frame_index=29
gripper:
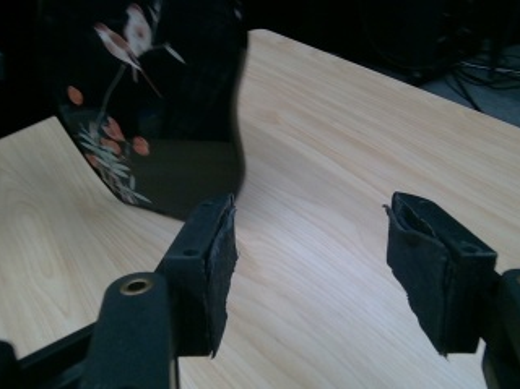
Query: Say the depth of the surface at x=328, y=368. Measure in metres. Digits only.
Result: 0.241
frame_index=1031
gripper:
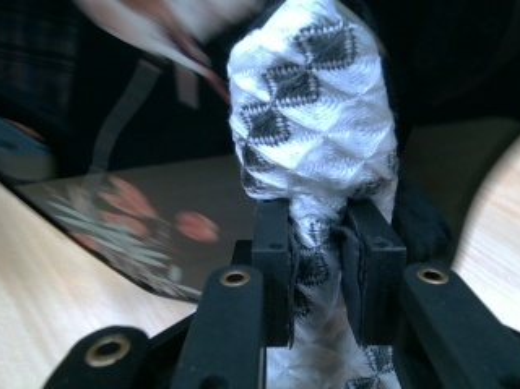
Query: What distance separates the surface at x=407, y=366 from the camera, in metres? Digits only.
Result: 0.068
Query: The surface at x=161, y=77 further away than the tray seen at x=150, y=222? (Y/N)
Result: N.
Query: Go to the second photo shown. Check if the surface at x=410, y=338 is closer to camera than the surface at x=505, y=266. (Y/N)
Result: Y.
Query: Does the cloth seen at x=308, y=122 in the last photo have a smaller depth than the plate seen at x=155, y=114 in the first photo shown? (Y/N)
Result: Y.
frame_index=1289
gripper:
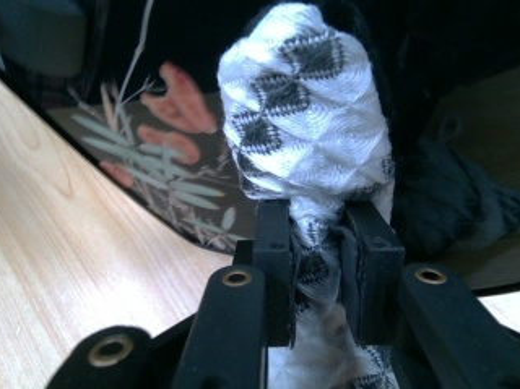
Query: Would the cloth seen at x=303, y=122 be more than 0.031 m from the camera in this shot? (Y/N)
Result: Y.
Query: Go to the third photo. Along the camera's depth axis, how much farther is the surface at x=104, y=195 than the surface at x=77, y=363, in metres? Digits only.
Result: 0.144
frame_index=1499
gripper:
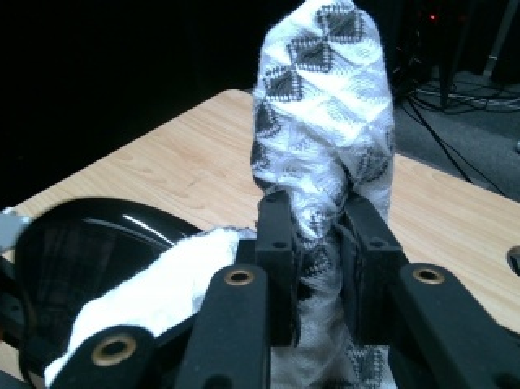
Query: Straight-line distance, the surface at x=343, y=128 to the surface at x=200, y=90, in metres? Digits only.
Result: 1.513
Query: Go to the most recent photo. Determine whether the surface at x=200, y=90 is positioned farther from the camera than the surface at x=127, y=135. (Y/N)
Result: Y.
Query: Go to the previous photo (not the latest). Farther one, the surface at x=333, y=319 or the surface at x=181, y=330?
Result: surface at x=333, y=319
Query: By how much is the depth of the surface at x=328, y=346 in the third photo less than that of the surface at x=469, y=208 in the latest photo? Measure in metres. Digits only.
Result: 0.321
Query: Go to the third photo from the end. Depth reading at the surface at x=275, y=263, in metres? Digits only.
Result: 0.073
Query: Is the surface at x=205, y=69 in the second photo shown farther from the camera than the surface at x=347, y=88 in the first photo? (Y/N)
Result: N.
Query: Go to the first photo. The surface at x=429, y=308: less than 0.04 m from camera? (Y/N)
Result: N.
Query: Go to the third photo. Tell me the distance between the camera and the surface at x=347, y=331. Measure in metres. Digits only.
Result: 0.090
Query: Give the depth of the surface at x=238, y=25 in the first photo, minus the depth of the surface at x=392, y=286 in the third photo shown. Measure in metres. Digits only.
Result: 0.141
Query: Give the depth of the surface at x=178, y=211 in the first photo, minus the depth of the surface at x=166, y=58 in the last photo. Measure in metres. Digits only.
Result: -0.990
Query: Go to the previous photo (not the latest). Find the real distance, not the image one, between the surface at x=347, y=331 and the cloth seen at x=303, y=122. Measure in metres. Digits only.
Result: 0.054
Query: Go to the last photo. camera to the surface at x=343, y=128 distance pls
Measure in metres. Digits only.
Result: 0.083
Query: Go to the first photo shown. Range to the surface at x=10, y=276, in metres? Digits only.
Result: 0.329
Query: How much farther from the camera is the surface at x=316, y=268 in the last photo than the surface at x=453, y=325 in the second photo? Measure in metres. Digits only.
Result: 0.033
